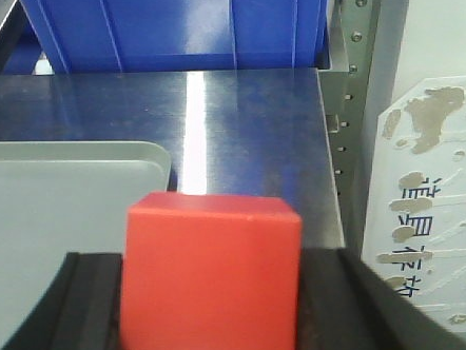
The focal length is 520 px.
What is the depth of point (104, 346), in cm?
8.5
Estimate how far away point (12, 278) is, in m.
0.38
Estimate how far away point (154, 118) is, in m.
0.53
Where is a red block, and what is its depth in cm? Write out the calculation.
Position in the image: (210, 268)
Edge pixels: (123, 286), (296, 295)
Apparent size = sqrt((296 - 123)**2 + (295 - 286)**2) = 173 px
True size ~ 3.3 cm
Depth = focal length * true size / apparent size = 520 * 3.3 / 173 = 9.9 cm
